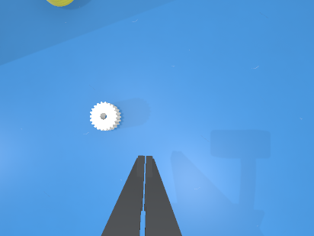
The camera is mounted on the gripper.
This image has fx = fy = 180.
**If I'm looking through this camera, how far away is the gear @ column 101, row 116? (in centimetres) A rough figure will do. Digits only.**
24

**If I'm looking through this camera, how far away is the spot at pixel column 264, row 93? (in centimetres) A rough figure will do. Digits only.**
24

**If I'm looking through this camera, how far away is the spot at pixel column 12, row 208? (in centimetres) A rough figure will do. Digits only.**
26

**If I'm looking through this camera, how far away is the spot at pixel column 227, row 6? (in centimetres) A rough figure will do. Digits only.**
25

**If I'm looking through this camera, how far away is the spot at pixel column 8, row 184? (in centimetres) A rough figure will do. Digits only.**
26

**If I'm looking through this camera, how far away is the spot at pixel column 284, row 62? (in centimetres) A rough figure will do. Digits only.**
24

